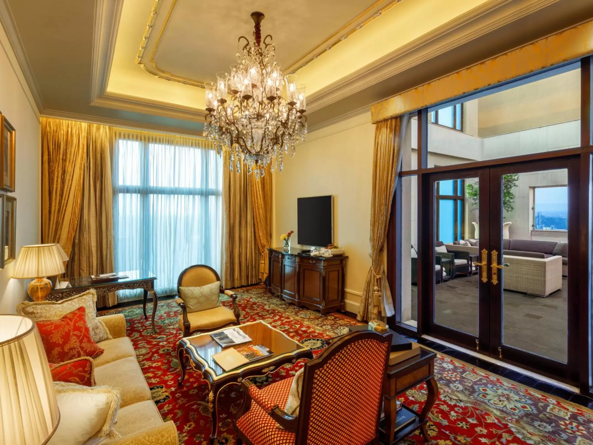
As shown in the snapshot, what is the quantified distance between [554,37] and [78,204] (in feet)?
20.1

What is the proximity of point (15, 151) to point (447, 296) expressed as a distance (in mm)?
4869

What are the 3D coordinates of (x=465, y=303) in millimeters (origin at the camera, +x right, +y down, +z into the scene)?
(2043, 984, 3828)

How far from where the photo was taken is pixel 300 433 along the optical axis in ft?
4.68

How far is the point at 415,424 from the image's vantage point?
220cm

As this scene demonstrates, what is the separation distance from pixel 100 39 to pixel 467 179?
4056 mm

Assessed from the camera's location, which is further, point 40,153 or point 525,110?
point 40,153

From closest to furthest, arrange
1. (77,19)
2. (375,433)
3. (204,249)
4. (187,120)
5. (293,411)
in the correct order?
(293,411), (375,433), (77,19), (187,120), (204,249)

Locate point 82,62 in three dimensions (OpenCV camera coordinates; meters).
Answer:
(-2.18, -1.63, 3.12)

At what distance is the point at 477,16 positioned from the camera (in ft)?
8.61

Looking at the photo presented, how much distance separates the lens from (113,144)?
5.15m

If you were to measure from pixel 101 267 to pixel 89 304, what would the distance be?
9.12ft

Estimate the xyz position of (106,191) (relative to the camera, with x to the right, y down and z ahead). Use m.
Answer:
(-3.14, -0.51, 5.04)

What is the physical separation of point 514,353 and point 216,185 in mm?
5258

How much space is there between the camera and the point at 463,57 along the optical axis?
315 centimetres

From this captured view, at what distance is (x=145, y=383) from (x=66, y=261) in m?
3.80

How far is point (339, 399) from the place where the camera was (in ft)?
5.02

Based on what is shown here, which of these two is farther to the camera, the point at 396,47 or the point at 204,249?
the point at 204,249

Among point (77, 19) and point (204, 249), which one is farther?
point (204, 249)

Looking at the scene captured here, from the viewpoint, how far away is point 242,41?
3.67 m

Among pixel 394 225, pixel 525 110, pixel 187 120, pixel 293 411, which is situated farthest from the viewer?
pixel 187 120

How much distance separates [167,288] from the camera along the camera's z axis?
568cm

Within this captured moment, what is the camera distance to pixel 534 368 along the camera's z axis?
3.11 m
